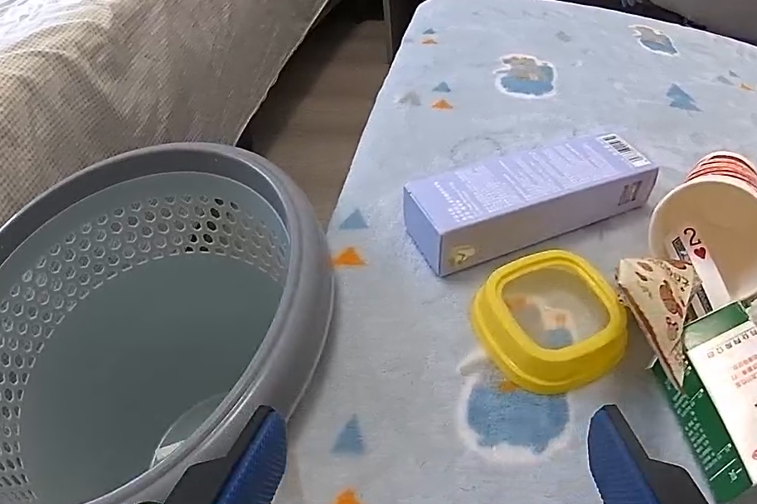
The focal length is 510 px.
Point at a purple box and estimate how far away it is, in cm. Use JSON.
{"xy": [468, 215], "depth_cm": 24.6}
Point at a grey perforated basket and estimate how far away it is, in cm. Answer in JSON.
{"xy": [104, 351], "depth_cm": 35.2}
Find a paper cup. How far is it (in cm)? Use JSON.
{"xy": [717, 212], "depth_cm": 23.2}
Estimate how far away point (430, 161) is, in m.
0.33
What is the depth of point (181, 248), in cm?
34.4
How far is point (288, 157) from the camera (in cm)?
105.7
